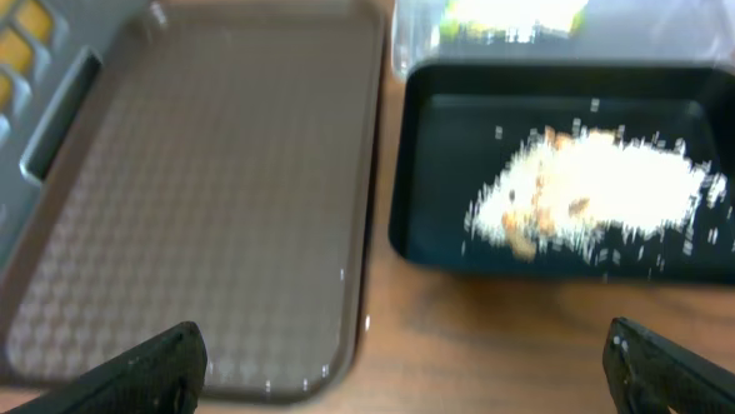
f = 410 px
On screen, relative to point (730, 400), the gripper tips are higher.
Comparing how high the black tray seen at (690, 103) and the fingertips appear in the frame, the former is higher.
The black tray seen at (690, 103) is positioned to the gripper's right.
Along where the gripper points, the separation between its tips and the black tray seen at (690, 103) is 0.284 meters.
